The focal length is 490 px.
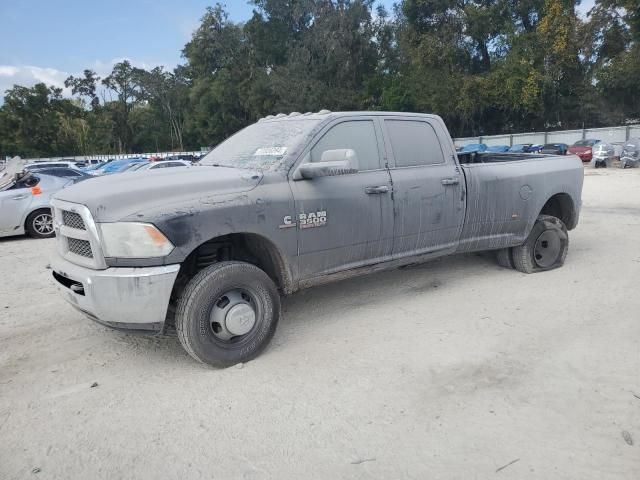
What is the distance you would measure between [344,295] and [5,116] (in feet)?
216

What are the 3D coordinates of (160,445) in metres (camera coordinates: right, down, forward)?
(-0.89, 1.15, 2.77)

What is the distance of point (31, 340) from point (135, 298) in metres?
1.74

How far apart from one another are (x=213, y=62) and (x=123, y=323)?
2285 inches

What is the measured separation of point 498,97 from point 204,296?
134 feet

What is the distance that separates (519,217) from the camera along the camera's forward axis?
18.1 feet

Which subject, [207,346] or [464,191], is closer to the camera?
[207,346]

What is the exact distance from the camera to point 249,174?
12.6 ft

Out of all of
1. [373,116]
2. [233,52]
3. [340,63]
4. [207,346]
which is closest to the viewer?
[207,346]

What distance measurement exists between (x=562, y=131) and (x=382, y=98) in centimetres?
1544

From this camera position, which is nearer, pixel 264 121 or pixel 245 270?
pixel 245 270

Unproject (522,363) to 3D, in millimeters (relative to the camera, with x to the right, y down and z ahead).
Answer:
(1474, 899, 3594)

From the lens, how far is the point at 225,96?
5316 centimetres

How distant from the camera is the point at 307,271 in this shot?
4035 mm

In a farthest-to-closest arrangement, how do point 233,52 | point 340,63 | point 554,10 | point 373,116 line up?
point 233,52 → point 340,63 → point 554,10 → point 373,116

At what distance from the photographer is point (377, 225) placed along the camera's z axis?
14.3 feet

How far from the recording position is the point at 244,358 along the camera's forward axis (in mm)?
3707

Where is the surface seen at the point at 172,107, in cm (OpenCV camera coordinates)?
(-2183, -1961, 7306)

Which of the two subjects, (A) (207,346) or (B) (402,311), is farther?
(B) (402,311)

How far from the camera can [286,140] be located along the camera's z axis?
4199mm

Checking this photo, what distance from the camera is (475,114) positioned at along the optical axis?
4394 centimetres

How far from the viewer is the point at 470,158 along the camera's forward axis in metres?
6.62

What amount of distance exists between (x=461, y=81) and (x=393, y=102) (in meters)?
6.39
